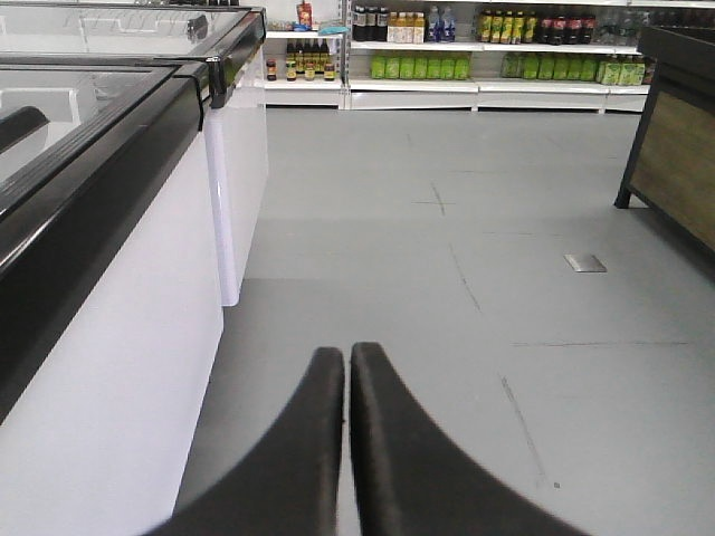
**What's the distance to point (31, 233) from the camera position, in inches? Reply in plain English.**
Point (31, 233) sits 14.3 in from the camera.

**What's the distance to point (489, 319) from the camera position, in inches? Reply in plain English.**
Point (489, 319) sits 66.1 in from the camera.

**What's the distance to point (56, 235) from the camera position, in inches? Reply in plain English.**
Point (56, 235) sits 15.2 in from the camera.

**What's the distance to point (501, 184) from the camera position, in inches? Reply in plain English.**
Point (501, 184) sits 103.8 in from the camera.

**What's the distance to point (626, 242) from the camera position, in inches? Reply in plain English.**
Point (626, 242) sits 84.3 in from the camera.

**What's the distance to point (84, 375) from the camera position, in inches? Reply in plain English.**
Point (84, 375) sits 18.0 in from the camera.

